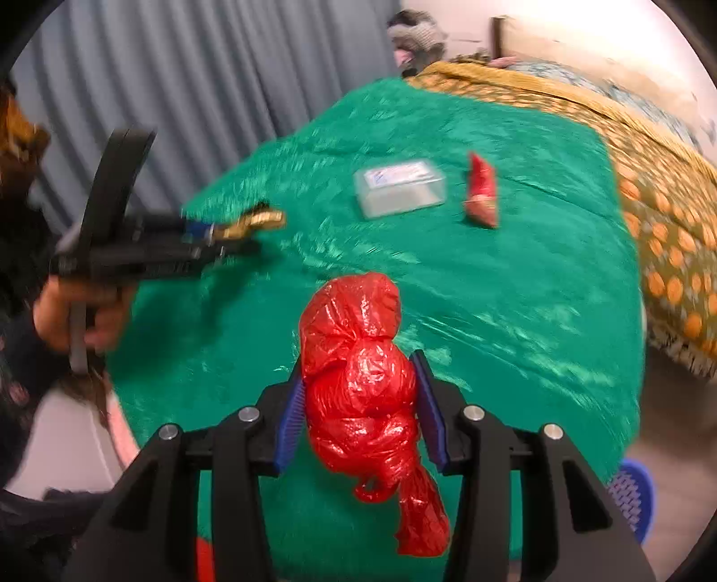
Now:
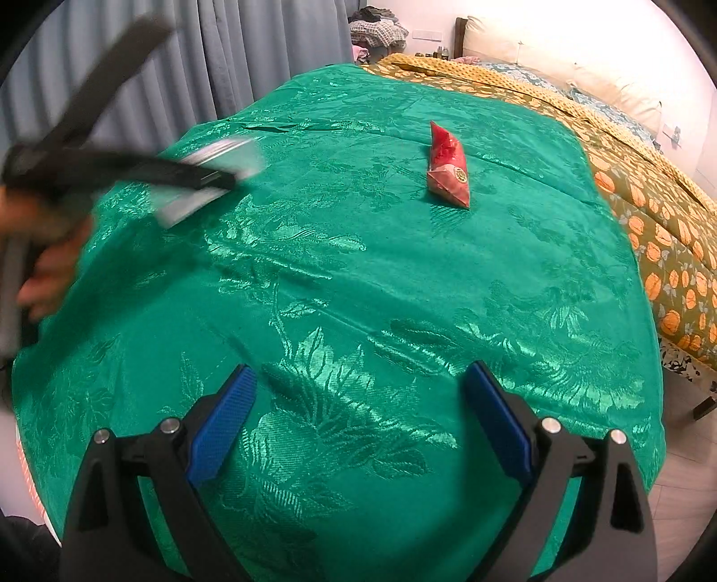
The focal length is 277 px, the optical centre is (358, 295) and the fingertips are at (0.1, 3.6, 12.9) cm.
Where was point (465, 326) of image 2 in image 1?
[481, 316]
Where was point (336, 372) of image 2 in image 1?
[398, 341]
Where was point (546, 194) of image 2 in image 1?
[565, 210]
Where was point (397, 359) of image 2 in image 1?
[437, 332]
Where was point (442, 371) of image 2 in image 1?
[465, 341]
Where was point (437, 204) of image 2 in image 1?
[472, 226]
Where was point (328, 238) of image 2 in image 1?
[393, 253]
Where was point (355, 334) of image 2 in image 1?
[411, 317]
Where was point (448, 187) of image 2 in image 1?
[479, 213]
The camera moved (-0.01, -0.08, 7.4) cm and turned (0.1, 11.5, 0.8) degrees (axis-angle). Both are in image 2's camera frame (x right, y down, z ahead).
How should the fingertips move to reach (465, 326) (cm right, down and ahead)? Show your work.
In image 1: (481, 316)
Lens distortion: too large to triangulate
Estimated depth: about 12.5 cm
Right of the camera: about 5.1 cm
Down from the camera: about 1.5 cm
Offset = (right, down, depth) - fingertips = (5.1, 1.5, 12.5) - (0.1, 3.6, 12.9) = (5.0, -2.1, -0.4) cm
Is that point where the fingertips would close? no
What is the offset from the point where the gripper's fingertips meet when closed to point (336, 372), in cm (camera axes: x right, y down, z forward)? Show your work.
In image 1: (398, 341)
Lens distortion: small
Without the rotation = (398, 341) rotated by (-0.1, -11.5, -0.8) degrees = (343, 341)
Disparity in y = 341 - 372 = -31 px
Pixels from centre = 341 - 295 = 46 px
Depth = (focal length * move down - pixels from centre * move ahead) / disparity = (277 * (-0.08) - 46 * 7.4) / (-31) = (-22.16 - 340.4) / (-31) = -362.56 / (-31) = 11.7 cm
Right of the camera = (x - centre x) * depth / focal length = (336 - 358) * 11.7 / 277 = -0.9 cm
Down from the camera = (y - centre y) * depth / focal length = (372 - 295) * 11.7 / 277 = 3.3 cm
Offset = (right, down, depth) - fingertips = (-0.9, 3.3, 11.7) - (0.1, 3.6, 12.9) = (-1.0, -0.3, -1.2) cm
Is that point where the fingertips would close? yes
